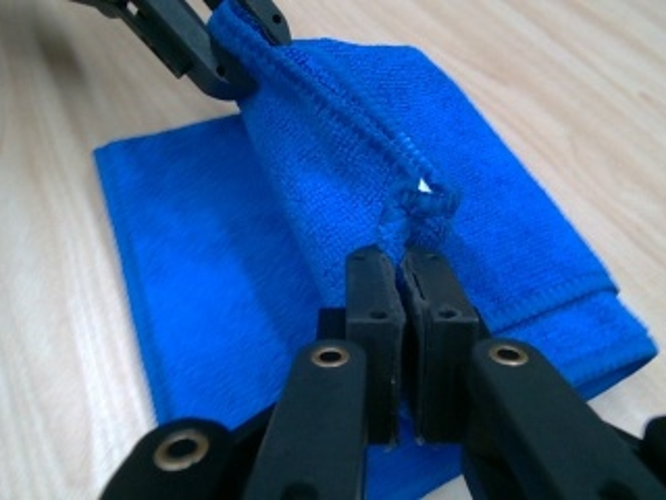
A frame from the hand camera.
**Question:** distance camera the cloth at pixel 352,157
I need it in m. No need to be exact.
**Answer:** Approx. 0.12 metres.

**Question:** Relative to the camera, is the spot at 383,211 farther off than the spot at 227,315?
**Answer:** Nope.

**Question:** I need to know which of the spot at 186,34 and the spot at 200,144 is farther from the camera.
**Answer:** The spot at 200,144.

**Question:** Where along the depth axis is the spot at 265,215, counting from the camera? I need it in m. No need to be exact.
**Answer:** Approx. 0.18 metres.

**Question:** What's the depth to the spot at 159,415? I need it in m. No need to be exact.
**Answer:** Approx. 0.13 metres.

**Question:** What's the distance from my viewpoint to the spot at 209,307? I need it in m. No need to be exact.
**Answer:** Approx. 0.15 metres.

**Question:** What's the distance between the spot at 200,144 and the cloth at pixel 352,157? I need it in m. No need to be exact.
**Answer:** Approx. 0.10 metres.

